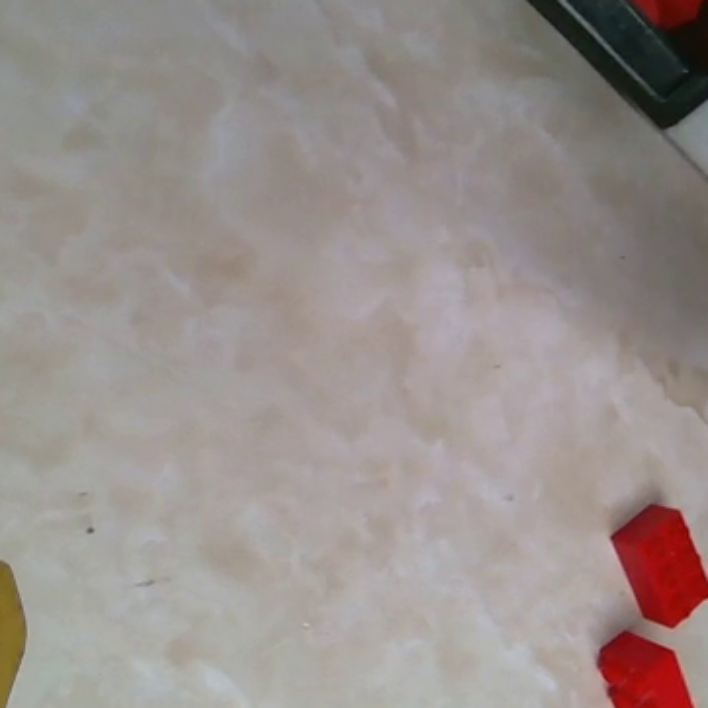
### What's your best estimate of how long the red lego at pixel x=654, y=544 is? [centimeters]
5.2

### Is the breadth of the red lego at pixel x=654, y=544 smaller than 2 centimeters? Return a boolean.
False

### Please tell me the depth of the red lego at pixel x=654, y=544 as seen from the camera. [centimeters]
36.4

